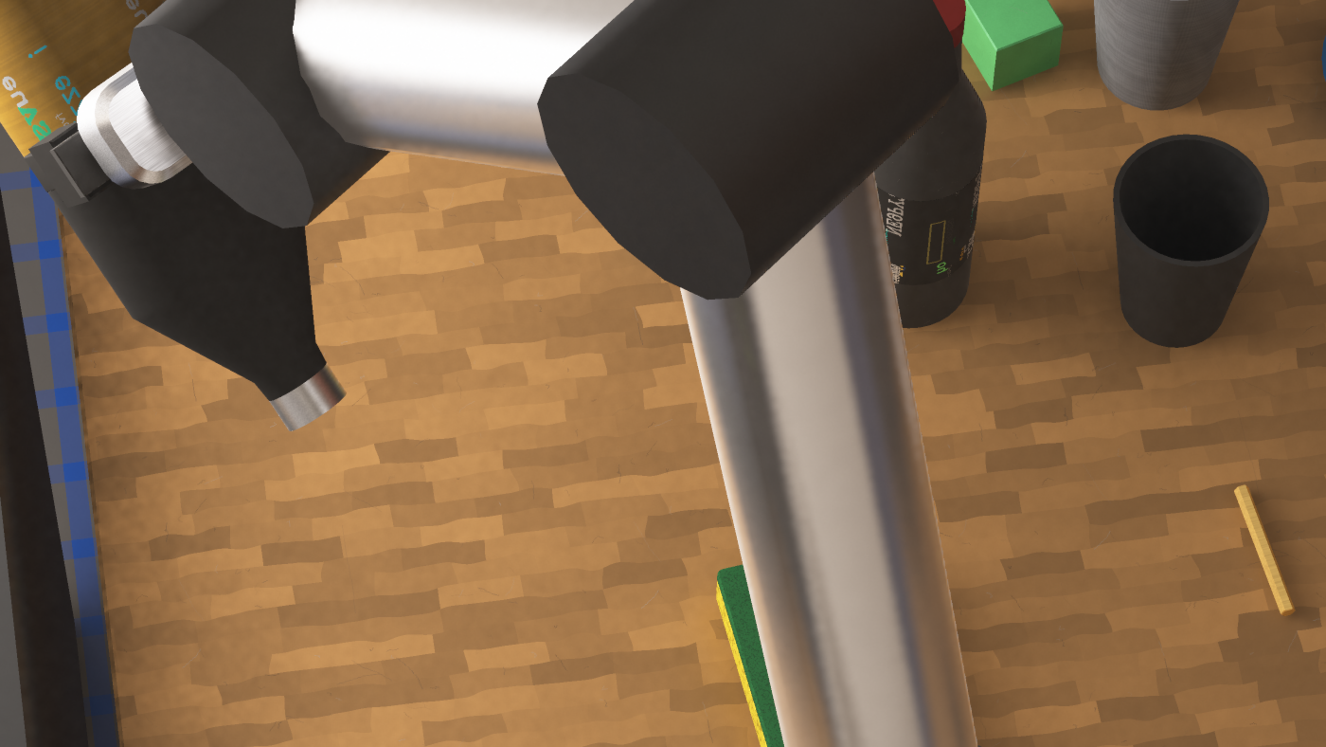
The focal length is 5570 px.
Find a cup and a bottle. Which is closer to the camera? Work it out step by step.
Cup: pixel (1185, 235), depth: about 269.4 cm
Bottle: pixel (172, 224), depth: about 235.2 cm
Depths: 235.2 < 269.4
Answer: bottle
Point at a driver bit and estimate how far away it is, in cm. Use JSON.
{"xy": [1264, 550], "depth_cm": 262.4}
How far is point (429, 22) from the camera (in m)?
2.035
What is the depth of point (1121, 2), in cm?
267.3
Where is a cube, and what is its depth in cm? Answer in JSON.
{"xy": [1012, 39], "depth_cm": 273.2}
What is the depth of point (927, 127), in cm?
255.4
